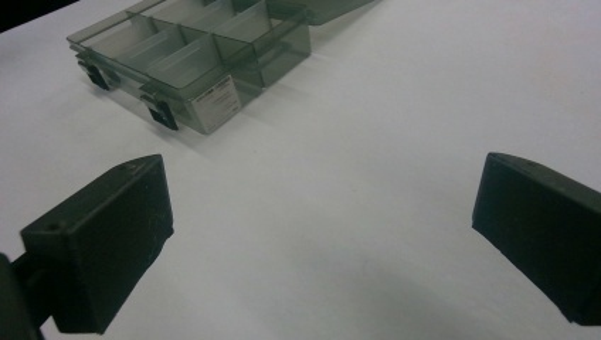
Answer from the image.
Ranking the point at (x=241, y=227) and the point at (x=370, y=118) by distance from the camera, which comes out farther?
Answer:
The point at (x=370, y=118).
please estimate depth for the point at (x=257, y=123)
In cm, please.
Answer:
22.4 cm.
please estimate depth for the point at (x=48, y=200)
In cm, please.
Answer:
20.5 cm.
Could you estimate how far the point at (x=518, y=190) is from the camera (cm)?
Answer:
7.4 cm.
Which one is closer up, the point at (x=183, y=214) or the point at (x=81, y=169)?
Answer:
The point at (x=183, y=214).
